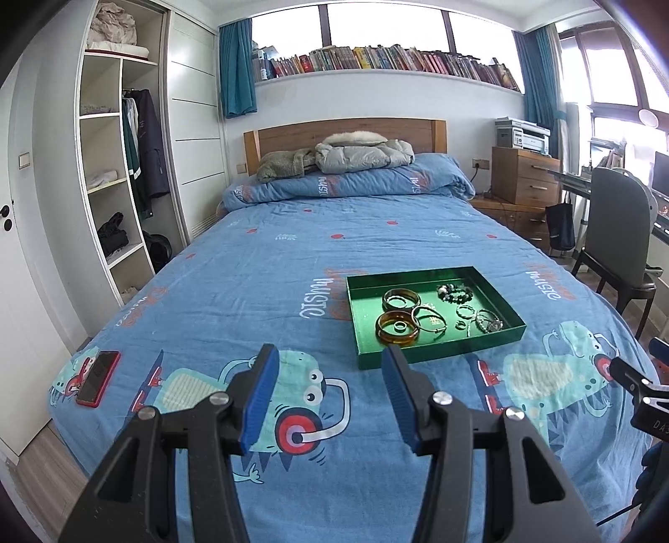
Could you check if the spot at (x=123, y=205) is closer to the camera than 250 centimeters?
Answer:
Yes.
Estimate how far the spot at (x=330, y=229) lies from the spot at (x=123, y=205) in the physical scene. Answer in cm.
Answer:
Looks like 115 centimeters.
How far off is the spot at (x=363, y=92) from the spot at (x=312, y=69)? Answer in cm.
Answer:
roughly 46 centimeters
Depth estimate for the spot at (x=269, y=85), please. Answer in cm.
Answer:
Maybe 157 centimeters.
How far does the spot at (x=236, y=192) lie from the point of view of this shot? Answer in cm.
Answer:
Approximately 145 centimeters.
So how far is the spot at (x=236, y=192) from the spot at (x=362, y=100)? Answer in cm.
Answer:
Close to 118 centimeters.
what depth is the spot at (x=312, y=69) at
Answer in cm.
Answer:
The depth is 151 centimeters.
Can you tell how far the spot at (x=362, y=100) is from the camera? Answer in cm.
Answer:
It's about 160 centimeters away.
